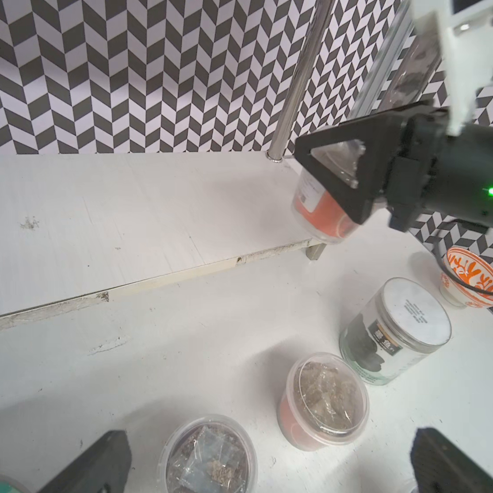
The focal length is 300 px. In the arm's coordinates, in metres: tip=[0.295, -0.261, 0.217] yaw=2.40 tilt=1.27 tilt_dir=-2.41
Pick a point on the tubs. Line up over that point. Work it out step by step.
Tubs: at (326, 397)
Going straight down, the gripper lands: below the picture
Gap right in the picture: about 0.109 m
Gap up in the picture: about 0.081 m
Picture right, in the arm's axes = (cos(yaw), sin(yaw)) = (cos(2.40), sin(2.40)) = (-0.737, 0.675)
Picture up, in the arm's axes = (-sin(yaw), cos(yaw)) = (-0.675, -0.737)
Move = gap right * picture right + gap up * picture up = 0.109 * (-0.737, 0.675) + 0.081 * (-0.675, -0.737) = (-0.135, 0.014) m
Target = tip + move = (0.295, -0.261) + (-0.135, 0.014) = (0.160, -0.247) m
Distance to move = sqrt((-0.135)^2 + 0.014^2) = 0.136 m
Lined up to begin with (within 0.02 m)? 0.136 >= 0.02, so no
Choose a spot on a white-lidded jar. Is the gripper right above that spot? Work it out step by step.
White-lidded jar: at (399, 333)
Going straight down, the gripper lands: below the picture
Gap right in the picture: about 0.187 m
Gap up in the picture: about 0.140 m
Picture right, in the arm's axes = (cos(yaw), sin(yaw)) = (cos(2.40), sin(2.40)) = (-0.737, 0.675)
Picture up, in the arm's axes = (-sin(yaw), cos(yaw)) = (-0.675, -0.737)
Move = gap right * picture right + gap up * picture up = 0.187 * (-0.737, 0.675) + 0.140 * (-0.675, -0.737) = (-0.232, 0.023) m
Target = tip + move = (0.295, -0.261) + (-0.232, 0.023) = (0.063, -0.238) m
Distance to move = sqrt((-0.232)^2 + 0.023^2) = 0.233 m
Lined up (within 0.02 m)? 0.233 >= 0.02, so no
